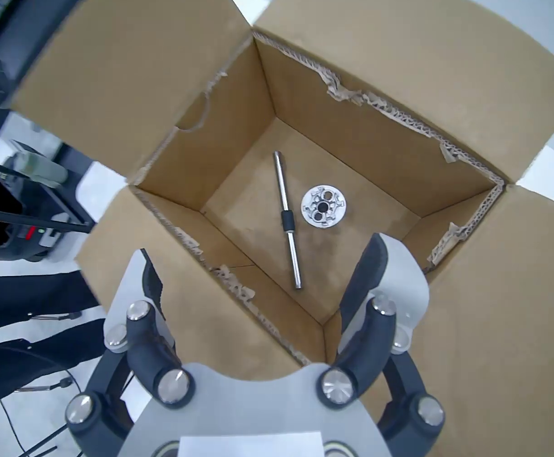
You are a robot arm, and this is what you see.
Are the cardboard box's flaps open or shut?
Open
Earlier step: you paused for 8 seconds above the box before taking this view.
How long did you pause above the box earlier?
You paused for 8 seconds above the box.
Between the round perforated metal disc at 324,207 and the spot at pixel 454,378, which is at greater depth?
round perforated metal disc at 324,207
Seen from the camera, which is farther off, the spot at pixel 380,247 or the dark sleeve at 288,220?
dark sleeve at 288,220
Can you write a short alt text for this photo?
A robot gripper reaches over an open cardboard box with a metal rod and a round metal part inside.
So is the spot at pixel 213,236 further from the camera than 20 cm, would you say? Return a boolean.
true
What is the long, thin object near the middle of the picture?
It is a shiny metal rod with a dark band around its middle.
